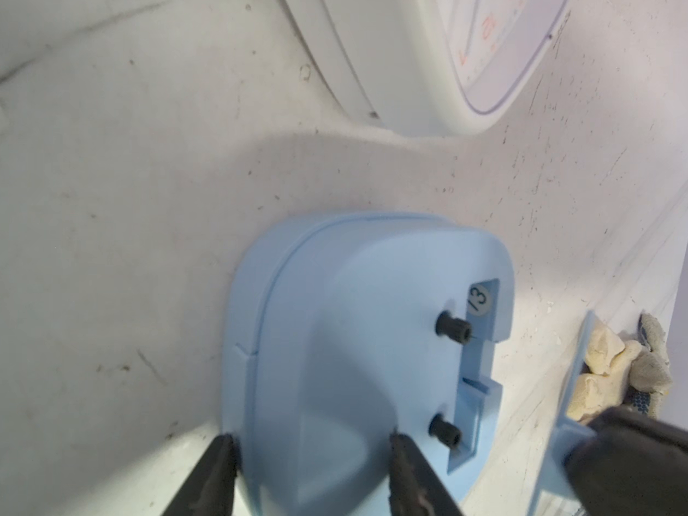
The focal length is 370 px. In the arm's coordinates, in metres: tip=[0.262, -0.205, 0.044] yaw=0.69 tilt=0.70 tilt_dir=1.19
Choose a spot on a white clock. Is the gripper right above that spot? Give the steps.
White clock: at (427, 11)
Going straight down, the gripper lands at: (316, 457)
Offset right in the image ≈ 0.016 m
Offset up in the image ≈ 0.097 m
Image right, in the arm's axes = (cos(yaw), sin(yaw)) = (cos(0.69), sin(0.69)) = (0.771, 0.637)
Image up, in the arm's axes = (-sin(yaw), cos(yaw)) = (-0.637, 0.771)
Move = offset right × image right + offset up × image up = 0.016 × (0.771, 0.637) + 0.097 × (-0.637, 0.771) = (-0.049, 0.085) m
Goal = tip + move = (0.262, -0.205) + (-0.049, 0.085) = (0.213, -0.120) m
Distance to move = √((-0.049)² + 0.085²) = 0.098 m
Lined up (within 0.02 m)? 0.098 ≥ 0.02, so no
